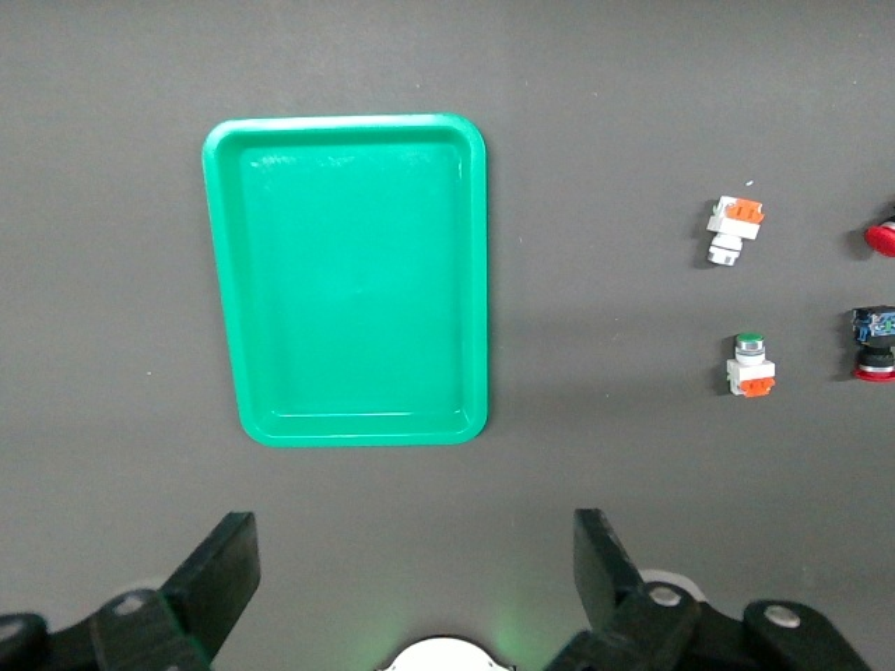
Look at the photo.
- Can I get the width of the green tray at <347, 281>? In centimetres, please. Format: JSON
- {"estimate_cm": 26.4}
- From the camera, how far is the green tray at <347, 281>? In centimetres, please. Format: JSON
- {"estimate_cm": 56.2}
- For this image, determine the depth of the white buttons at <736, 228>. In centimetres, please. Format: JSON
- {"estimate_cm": 52.0}
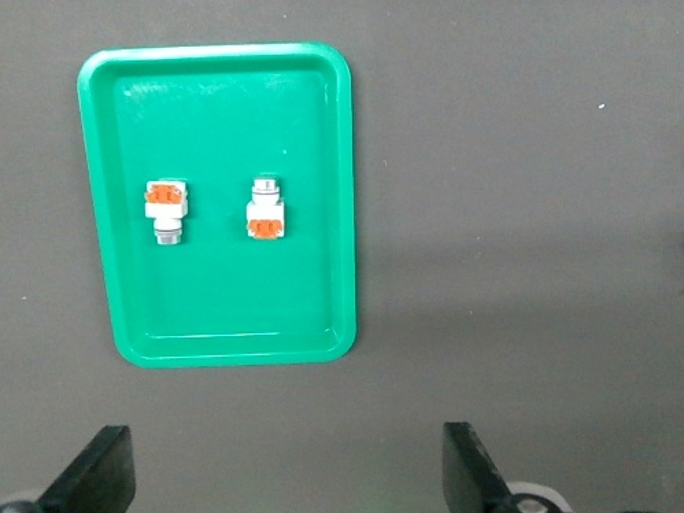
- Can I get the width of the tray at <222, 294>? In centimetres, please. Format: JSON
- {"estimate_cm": 26.4}
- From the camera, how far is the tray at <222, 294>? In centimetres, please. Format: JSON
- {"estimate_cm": 59.5}
